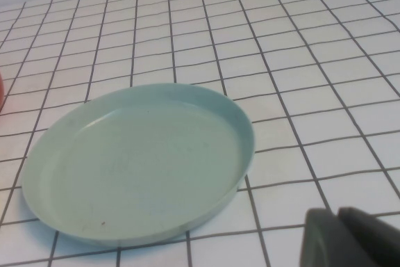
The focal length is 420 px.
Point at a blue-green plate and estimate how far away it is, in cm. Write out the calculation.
Location: (138, 161)
Opposite edges: (23, 192), (254, 139)
Size in pixels = √((254 − 23)² + (192 − 139)²) = 237 px
True size ≈ 19.6 cm
Distance from the camera = focal length × true size / size in pixels = 420 × 19.6 / 237 = 34.7 cm
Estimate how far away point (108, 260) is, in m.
0.31
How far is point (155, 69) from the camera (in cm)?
49.9
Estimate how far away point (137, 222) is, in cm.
32.3
